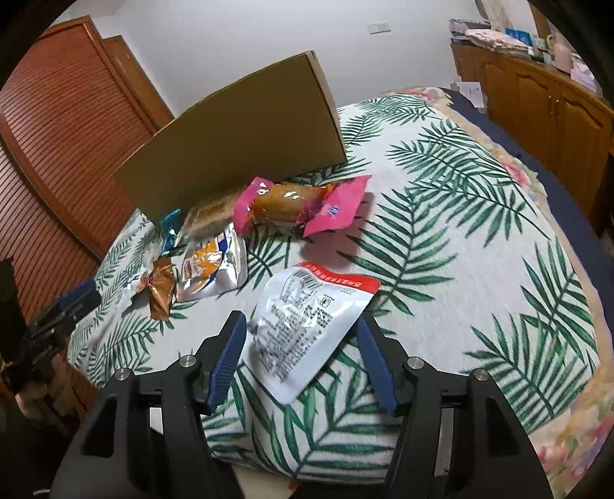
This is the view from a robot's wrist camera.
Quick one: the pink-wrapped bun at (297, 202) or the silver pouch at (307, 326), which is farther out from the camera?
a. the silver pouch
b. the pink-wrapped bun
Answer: b
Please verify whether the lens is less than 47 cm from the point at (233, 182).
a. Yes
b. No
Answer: a
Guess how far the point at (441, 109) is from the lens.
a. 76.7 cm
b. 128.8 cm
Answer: a
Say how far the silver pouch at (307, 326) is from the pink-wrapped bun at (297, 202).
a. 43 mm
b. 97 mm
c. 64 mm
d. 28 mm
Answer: b
